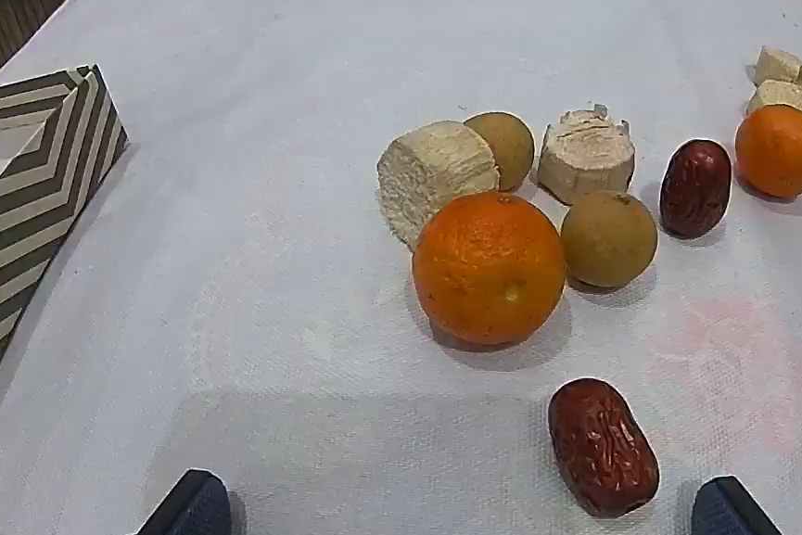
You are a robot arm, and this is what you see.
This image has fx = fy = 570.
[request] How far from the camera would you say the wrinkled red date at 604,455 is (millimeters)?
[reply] 104 millimeters
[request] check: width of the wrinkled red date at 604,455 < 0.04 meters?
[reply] yes
